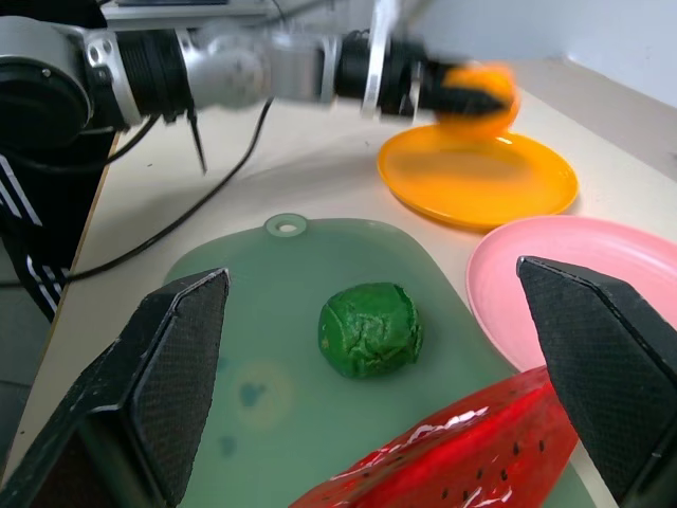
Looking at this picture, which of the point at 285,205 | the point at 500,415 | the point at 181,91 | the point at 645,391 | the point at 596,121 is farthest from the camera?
the point at 596,121

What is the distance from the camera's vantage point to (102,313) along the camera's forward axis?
11.66 inches

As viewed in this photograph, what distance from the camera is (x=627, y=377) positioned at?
0.214 ft

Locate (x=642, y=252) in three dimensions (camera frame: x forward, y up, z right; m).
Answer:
(0.331, 0.000, 0.248)

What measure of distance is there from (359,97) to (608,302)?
31.7 centimetres

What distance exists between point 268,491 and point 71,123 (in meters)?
0.256

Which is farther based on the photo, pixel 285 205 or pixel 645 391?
pixel 285 205

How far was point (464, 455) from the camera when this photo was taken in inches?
5.59

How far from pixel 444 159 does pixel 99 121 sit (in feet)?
1.103

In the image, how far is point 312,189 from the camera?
0.416 m

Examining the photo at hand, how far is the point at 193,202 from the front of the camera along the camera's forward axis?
398 mm

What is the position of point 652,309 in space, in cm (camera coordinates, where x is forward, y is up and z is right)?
(6.8, -0.9, 5.3)

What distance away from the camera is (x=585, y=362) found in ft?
0.249

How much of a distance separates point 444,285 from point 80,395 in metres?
0.285

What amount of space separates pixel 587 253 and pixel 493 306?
4.31 inches

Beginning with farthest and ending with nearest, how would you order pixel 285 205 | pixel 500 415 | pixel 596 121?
pixel 596 121 → pixel 285 205 → pixel 500 415

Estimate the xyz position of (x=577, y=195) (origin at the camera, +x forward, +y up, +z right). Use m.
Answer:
(0.418, 0.058, 0.245)

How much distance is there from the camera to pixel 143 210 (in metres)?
0.388

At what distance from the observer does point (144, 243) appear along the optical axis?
1.140 ft

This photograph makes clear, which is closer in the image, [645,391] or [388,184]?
[645,391]

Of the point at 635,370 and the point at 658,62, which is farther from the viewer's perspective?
the point at 658,62

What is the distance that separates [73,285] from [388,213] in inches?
10.51

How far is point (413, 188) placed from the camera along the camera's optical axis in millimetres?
412
